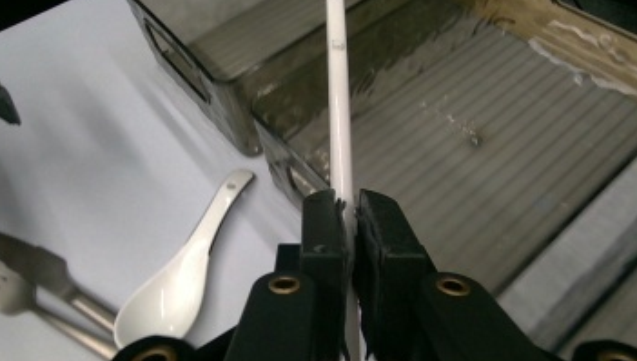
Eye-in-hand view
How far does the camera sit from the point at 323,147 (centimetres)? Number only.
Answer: 28.3
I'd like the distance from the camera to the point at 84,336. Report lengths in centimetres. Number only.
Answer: 22.4
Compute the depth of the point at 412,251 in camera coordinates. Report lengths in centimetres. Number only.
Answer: 7.6
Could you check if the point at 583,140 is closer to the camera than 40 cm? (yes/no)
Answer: Yes.
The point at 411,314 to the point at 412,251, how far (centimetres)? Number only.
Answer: 1.2
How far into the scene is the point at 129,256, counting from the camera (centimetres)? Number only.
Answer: 25.2
